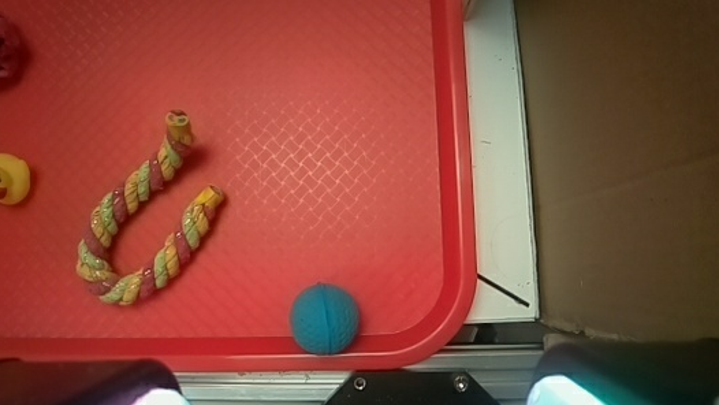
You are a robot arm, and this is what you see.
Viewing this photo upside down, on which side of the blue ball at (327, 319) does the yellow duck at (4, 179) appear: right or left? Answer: right
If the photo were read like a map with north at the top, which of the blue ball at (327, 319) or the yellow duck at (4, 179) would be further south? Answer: the blue ball
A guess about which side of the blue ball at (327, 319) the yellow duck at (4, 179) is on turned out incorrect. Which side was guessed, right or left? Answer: right
